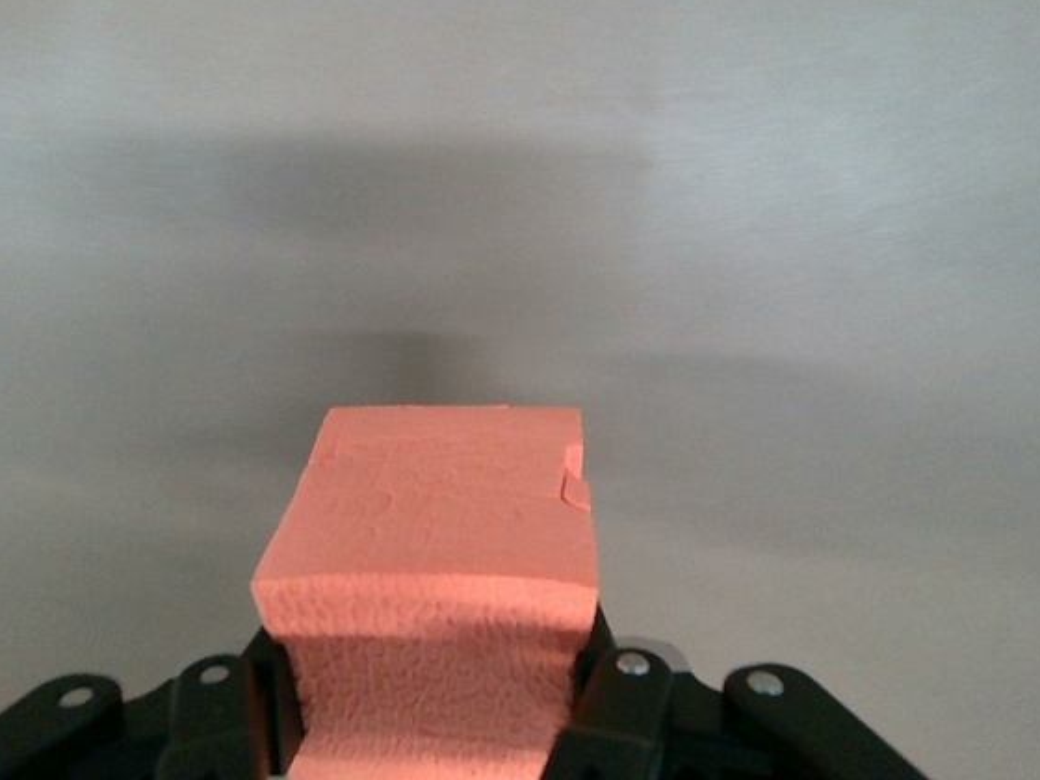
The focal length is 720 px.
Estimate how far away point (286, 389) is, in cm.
28.4
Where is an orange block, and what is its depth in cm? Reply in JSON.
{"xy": [426, 580], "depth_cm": 12.5}
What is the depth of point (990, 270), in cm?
24.3
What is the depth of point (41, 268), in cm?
28.6
